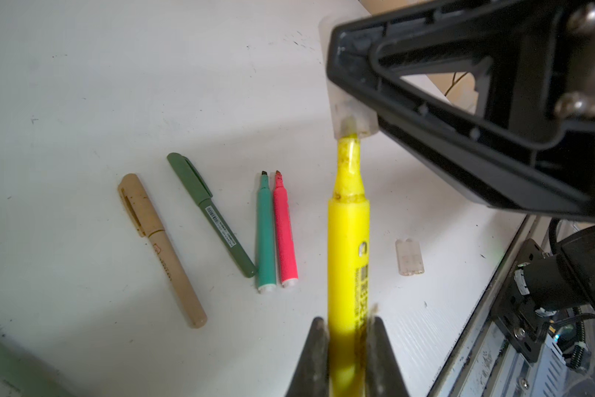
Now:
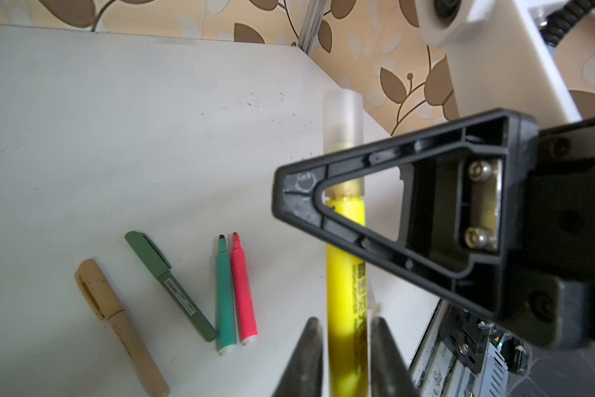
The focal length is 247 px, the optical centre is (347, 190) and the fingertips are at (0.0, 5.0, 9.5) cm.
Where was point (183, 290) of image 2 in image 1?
[223, 220]
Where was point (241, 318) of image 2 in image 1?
[282, 259]
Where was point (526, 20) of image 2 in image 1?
out of view
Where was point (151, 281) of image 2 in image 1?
[192, 206]
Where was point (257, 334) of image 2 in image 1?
[297, 278]
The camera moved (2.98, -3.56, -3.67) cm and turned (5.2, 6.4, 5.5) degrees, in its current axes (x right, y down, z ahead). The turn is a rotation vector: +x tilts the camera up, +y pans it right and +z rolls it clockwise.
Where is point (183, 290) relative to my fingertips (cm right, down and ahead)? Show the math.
Same point in image 1: (223, 220)
Lens distortion: small, but non-square pixels can throw off triangulation
Depth ≈ 24.7 cm
Right of the camera ≈ -16.4 cm
Down from the camera ≈ 9.3 cm
From the fingertips = (right, down, depth) - fingertips = (-16.4, 9.3, 24.7) - (0.0, 5.0, 9.5) = (-16.4, 4.3, 15.2) cm
Between the fingers? no
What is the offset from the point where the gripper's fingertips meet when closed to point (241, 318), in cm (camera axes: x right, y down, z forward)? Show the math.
Same point in image 1: (282, 259)
Lens distortion: small, but non-square pixels can throw off triangulation
Depth ≈ 25.5 cm
Right of the camera ≈ -10.9 cm
Down from the camera ≈ 12.4 cm
From the fingertips = (right, down, depth) - fingertips = (-10.9, 12.4, 25.5) - (0.0, 5.0, 9.5) = (-10.9, 7.4, 16.0) cm
Between the fingers? no
